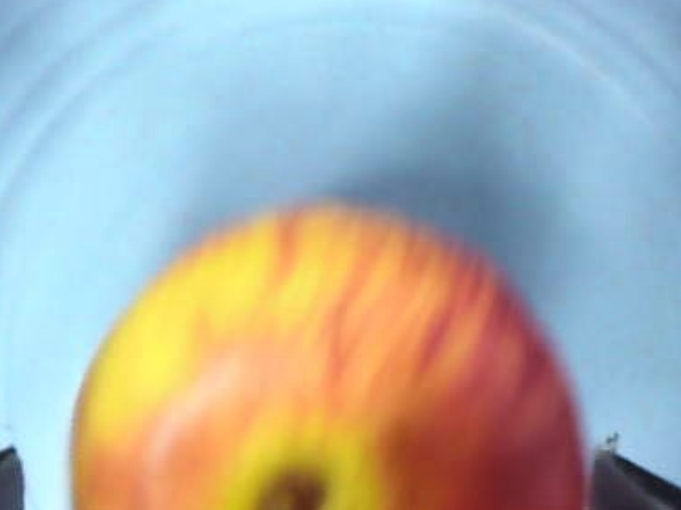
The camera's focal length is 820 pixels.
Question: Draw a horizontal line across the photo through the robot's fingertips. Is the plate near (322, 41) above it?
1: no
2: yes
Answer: 2: yes

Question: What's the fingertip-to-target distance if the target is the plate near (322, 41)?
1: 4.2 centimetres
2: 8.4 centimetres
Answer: 2: 8.4 centimetres

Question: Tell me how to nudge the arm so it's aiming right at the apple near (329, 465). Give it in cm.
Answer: Right 0.2 centimetres and up 1.6 centimetres

